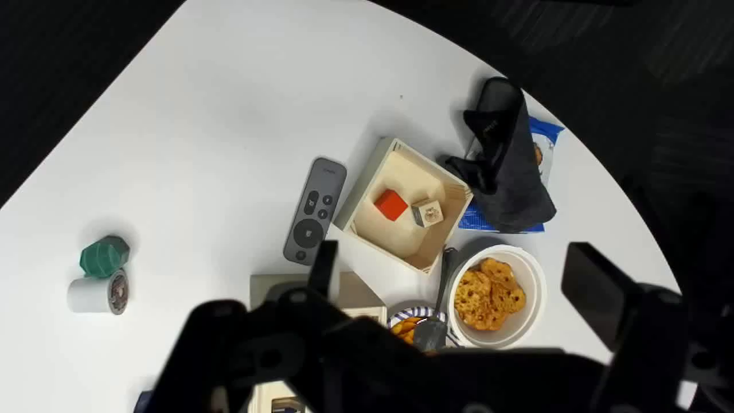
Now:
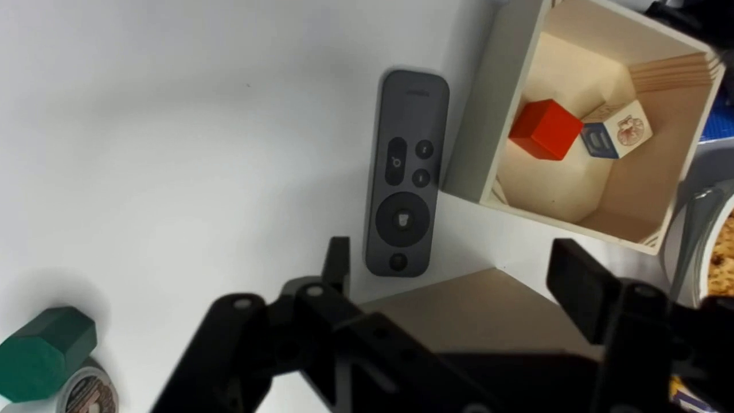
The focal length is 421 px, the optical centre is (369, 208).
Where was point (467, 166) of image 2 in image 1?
[345, 213]
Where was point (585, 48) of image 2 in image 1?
[421, 169]
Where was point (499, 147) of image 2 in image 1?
[358, 205]
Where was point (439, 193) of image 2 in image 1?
[331, 224]
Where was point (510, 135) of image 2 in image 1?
[374, 203]
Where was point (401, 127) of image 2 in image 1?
[317, 185]
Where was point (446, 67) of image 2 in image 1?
[348, 162]
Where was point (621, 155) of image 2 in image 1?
[426, 225]
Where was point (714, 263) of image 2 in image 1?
[469, 295]
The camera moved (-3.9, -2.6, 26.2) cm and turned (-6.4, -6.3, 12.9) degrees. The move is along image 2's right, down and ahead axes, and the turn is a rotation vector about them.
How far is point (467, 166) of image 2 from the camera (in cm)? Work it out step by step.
In image 1: (345, 213)
Lens distortion: small
Without the rotation = (345, 213) rotated by (6.4, 6.3, -12.9) degrees = (387, 166)
Shift in x = 387 - 467 = -80 px
Pixels from centre = 387 - 369 = 18 px
Depth = (focal length · move right - pixels from centre · move ahead) / shift = (421 · (-3.9) - 18 · 26.2) / (-80) = (-1641.9 - 471.6) / (-80) = -2113.5 / (-80) = 26.4 cm
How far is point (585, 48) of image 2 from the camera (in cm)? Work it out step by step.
In image 1: (421, 169)
Lens distortion: small
Without the rotation = (421, 169) rotated by (6.4, 6.3, -12.9) degrees = (454, 104)
Shift in x = 454 - 585 = -131 px
Pixels from centre = 454 - 369 = 85 px
Depth = (focal length · move right - pixels from centre · move ahead) / shift = (421 · (-3.9) - 85 · 26.2) / (-131) = (-1641.9 - 2227) / (-131) = -3868.9 / (-131) = 29.5 cm
